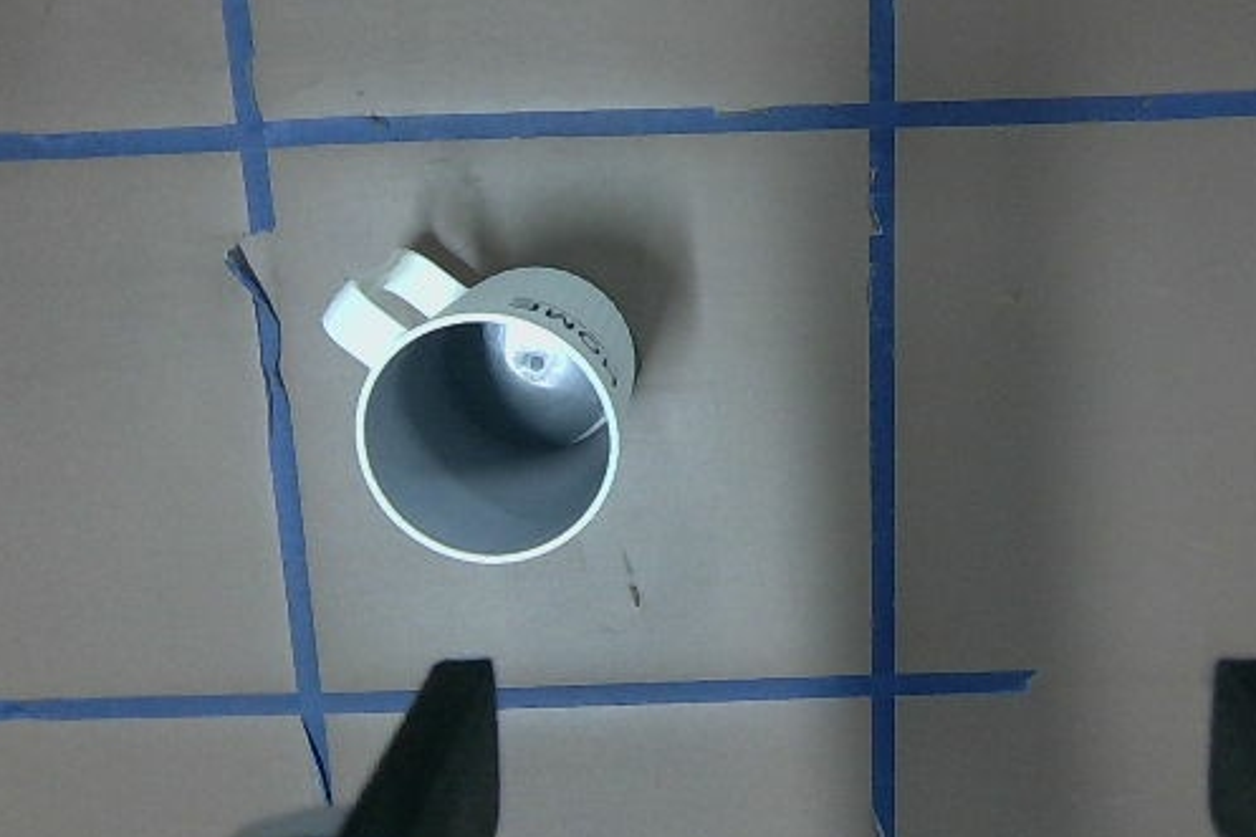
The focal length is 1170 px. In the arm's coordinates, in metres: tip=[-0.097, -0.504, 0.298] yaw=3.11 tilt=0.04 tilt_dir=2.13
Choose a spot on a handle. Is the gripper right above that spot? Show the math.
Handle: pixel (362, 324)
Where the gripper would land: (776, 304)
Error right in the image ≈ -0.135 m
Error up in the image ≈ 0.011 m
Image right, in the arm's axes = (cos(yaw), sin(yaw)) = (cos(3.11), sin(3.11)) = (-1.000, 0.032)
Image up, in the arm's axes = (-sin(yaw), cos(yaw)) = (-0.032, -1.000)
Move = error right · image right + error up · image up = -0.135 · (-1.000, 0.032) + 0.011 · (-0.032, -1.000) = (0.135, -0.015) m
New position = tip + move = (-0.097, -0.504) + (0.135, -0.015) = (0.038, -0.519) m
Distance to move = √(0.135² + (-0.015)²) = 0.136 m
Lined up (within 0.02 m)? 0.136 ≥ 0.02, so no
